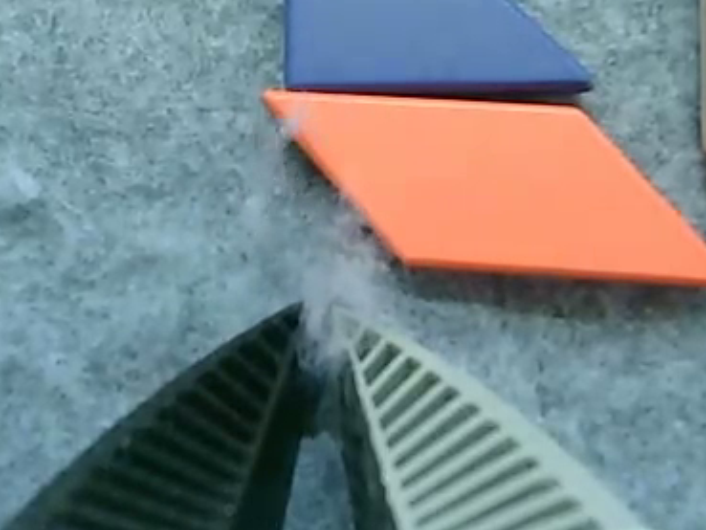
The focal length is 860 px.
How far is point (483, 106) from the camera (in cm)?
12.7
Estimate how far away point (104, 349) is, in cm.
13.5
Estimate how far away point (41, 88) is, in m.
0.14
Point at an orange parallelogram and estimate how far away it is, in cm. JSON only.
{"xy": [502, 190], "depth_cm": 12.5}
